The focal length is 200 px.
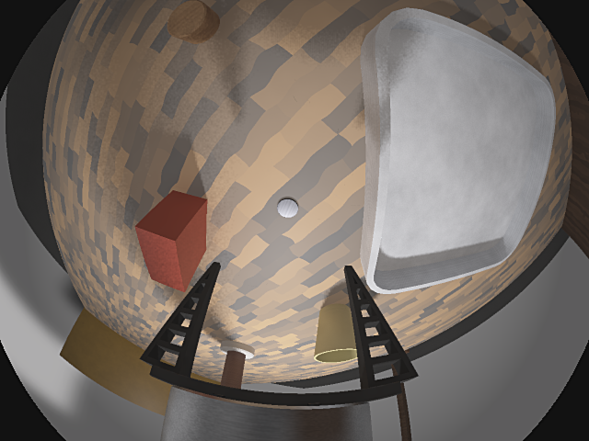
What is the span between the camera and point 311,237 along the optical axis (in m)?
0.210

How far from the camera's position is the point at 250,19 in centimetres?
9.5

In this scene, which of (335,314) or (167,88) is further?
(335,314)

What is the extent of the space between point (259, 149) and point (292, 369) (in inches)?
27.08

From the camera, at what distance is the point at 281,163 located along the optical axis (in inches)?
6.53

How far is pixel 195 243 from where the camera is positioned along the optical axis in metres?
0.182

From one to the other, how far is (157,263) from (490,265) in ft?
1.411

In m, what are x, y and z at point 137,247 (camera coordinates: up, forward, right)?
(-0.042, 0.238, -0.244)

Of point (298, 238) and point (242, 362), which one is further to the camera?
point (242, 362)

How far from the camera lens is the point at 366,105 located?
0.419 ft

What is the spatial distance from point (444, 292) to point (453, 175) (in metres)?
0.245

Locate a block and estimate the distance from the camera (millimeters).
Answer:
(174,239), 133 millimeters

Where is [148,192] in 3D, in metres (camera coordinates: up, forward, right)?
(0.033, 0.184, -0.169)

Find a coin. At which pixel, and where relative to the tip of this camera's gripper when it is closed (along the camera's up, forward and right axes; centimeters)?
(287, 208), offset (4.1, 6.7, 0.2)

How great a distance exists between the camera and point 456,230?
0.636ft

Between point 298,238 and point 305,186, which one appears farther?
point 298,238

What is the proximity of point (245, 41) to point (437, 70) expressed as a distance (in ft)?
0.532

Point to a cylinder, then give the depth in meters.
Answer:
(196, 27), 0.077 meters

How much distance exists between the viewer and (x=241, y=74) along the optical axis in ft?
0.404

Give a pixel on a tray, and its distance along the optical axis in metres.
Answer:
(447, 150), 0.143 metres

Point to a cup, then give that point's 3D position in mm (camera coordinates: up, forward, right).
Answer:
(335, 335), at (-155, 230, 55)

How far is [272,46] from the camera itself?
0.360 ft
